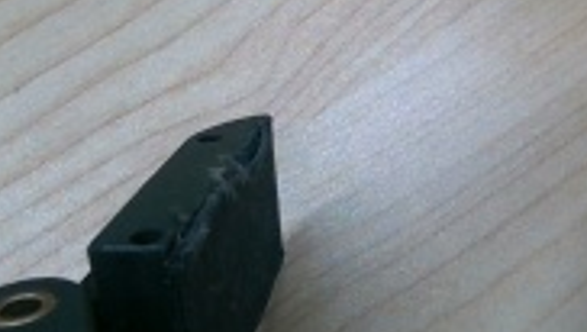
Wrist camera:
**How distant is point [49, 8] from point [266, 104]?
A) 5 cm
B) 10 cm**
A

**depth of point [443, 311]
A) 20 cm
B) 2 cm
C) 5 cm
D) 10 cm**
D

**Report the depth value at point [49, 8].
A) 8 cm
B) 14 cm**
B

**Judging from the image, how far is point [443, 311] from point [498, 156] (centimeters)? No need to be exact.**
3 cm

**Where along the depth axis is point [427, 130], counting from the camera?
A) 23 cm
B) 11 cm**
B

**Quick one: depth of point [62, 233]?
A) 55 cm
B) 11 cm
C) 5 cm
D) 25 cm**
B

**Find the distance between point [511, 59] and the camera.
A) 12 cm
B) 6 cm**
A

